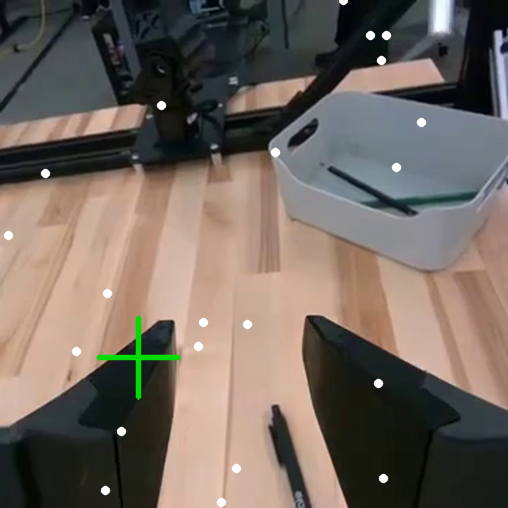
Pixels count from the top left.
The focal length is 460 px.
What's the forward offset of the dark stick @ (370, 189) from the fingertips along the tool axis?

It's 380 millimetres.

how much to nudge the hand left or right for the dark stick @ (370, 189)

Roughly 173 millimetres right.

